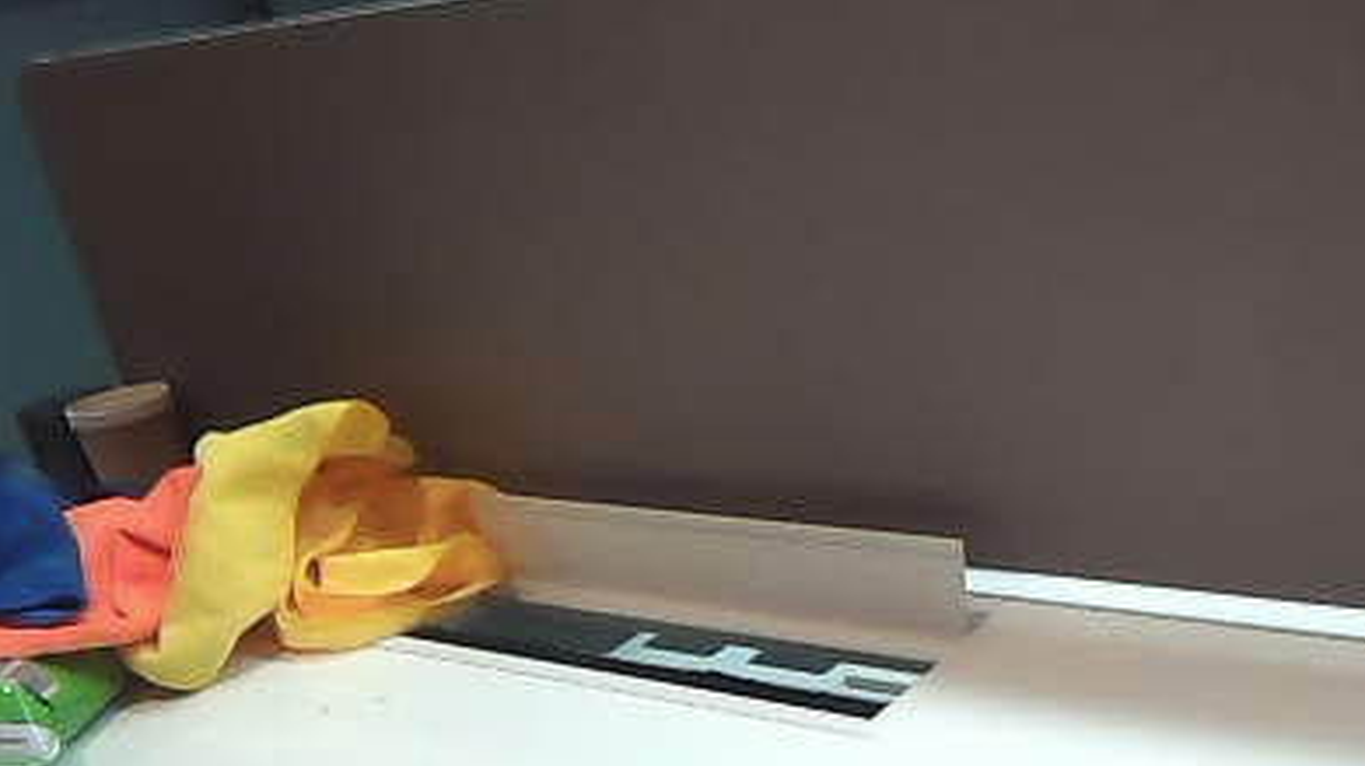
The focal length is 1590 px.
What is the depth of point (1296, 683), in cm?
73.8
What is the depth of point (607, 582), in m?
0.973
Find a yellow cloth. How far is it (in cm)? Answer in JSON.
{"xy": [313, 529], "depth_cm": 99.6}
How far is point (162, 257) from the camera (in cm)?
112.1
